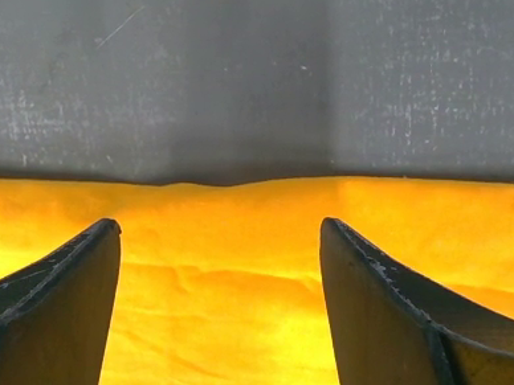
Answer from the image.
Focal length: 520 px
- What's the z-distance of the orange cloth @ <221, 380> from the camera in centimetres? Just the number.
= 21.2
